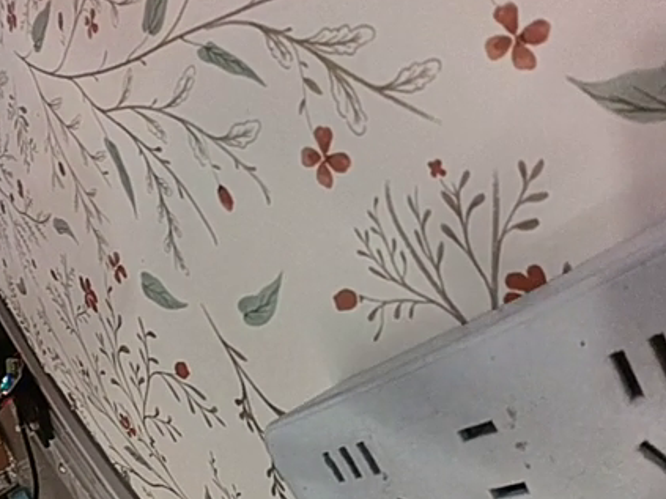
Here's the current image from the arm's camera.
distance camera to the spot at pixel x=503, y=334:
3 in
farther item, the spot at pixel x=329, y=3 vs the spot at pixel x=203, y=496:
the spot at pixel x=203, y=496
the spot at pixel x=340, y=63 camera distance:
5 in
camera range to the spot at pixel x=457, y=175:
4 in
